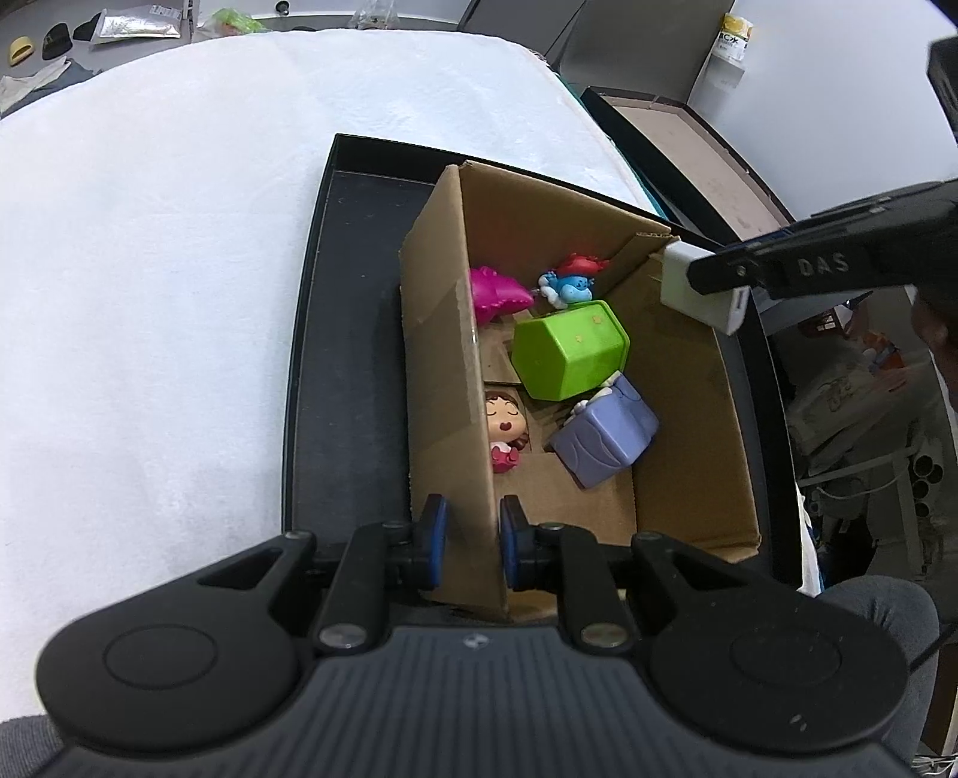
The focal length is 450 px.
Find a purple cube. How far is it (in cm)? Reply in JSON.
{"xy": [605, 431], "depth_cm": 23.2}
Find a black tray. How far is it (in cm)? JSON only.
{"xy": [336, 371], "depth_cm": 24.7}
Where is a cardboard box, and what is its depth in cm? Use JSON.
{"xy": [443, 383], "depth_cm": 17.6}
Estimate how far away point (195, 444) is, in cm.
20.3
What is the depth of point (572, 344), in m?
0.239
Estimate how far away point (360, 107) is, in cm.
32.9
